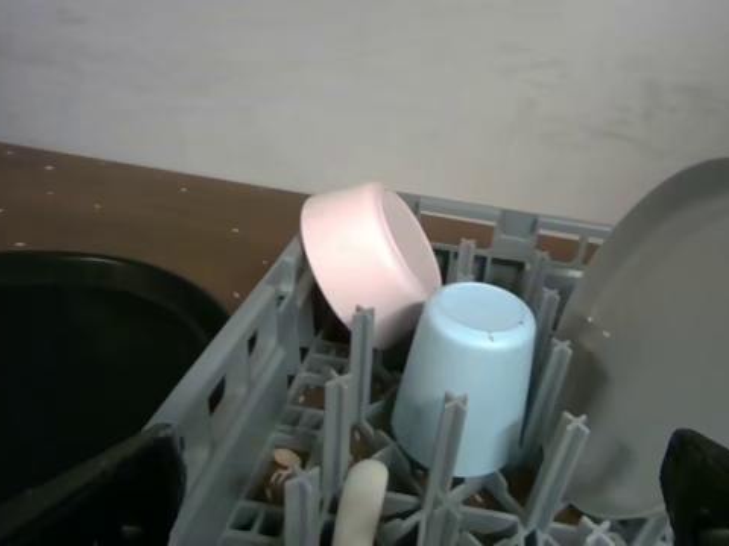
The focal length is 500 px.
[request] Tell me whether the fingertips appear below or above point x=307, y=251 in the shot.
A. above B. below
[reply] B
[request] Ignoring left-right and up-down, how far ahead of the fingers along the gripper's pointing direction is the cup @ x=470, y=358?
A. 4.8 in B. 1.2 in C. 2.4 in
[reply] A
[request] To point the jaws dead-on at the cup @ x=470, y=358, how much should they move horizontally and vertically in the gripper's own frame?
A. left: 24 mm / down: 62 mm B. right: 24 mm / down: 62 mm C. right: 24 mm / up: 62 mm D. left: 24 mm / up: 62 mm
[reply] B
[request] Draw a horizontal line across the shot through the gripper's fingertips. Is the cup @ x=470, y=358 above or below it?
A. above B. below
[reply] A
